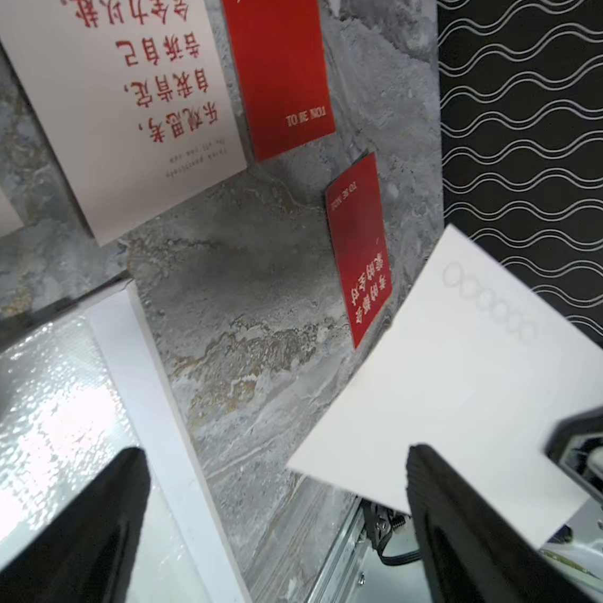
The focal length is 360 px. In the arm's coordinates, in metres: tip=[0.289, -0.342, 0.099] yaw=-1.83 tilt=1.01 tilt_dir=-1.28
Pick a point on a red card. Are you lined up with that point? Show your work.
Red card: pixel (350, 196)
Where the gripper would land, going straight down: (123, 403)
Gap right in the picture ≈ 0.200 m
Gap up in the picture ≈ 0.104 m
Picture right, in the arm's axes = (cos(yaw), sin(yaw)) = (cos(-1.83), sin(-1.83)) = (-0.256, -0.967)
Picture up, in the arm's axes = (-sin(yaw), cos(yaw)) = (0.967, -0.256)
Move = gap right × picture right + gap up × picture up = 0.200 × (-0.256, -0.967) + 0.104 × (0.967, -0.256) = (0.049, -0.220) m
Target = tip + move = (0.289, -0.342) + (0.049, -0.220) = (0.338, -0.562) m
Length of the move = √(0.049² + (-0.220)²) = 0.225 m
Lined up (within 0.02 m)? 0.225 ≥ 0.02, so no
